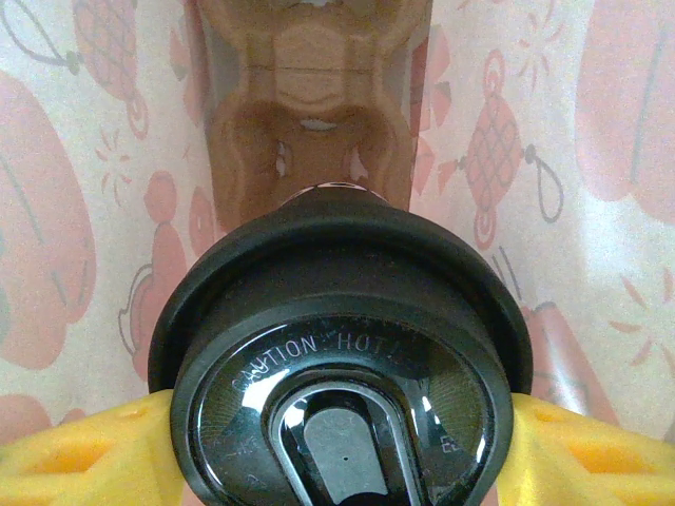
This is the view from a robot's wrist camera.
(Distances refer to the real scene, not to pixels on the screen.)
Operator: What's the spatial distance between the spot at pixel 92,114 and the spot at pixel 100,142?
Robot: About 0.8cm.
Operator: Depth estimate for the spot at pixel 302,350, please.
Robot: About 7.4cm.
Operator: Find the real distance, not the image one, between the spot at pixel 297,131 and the spot at pixel 36,116.
Robot: About 16.5cm.
Operator: Who's closer to the camera, the spot at pixel 550,453 or the spot at pixel 92,114?
Robot: The spot at pixel 550,453.
Operator: Depth estimate for the spot at pixel 297,131, please.
Robot: About 24.1cm.
Operator: In this picture, how far from the camera is the spot at pixel 113,339?
Robot: About 11.9cm.
Operator: what is distance of the spot at pixel 36,116 to the camera
Robot: About 8.7cm.
Operator: For this image, is the spot at pixel 100,142 less than 5.3cm away from the camera? (Y/N)
Robot: N.
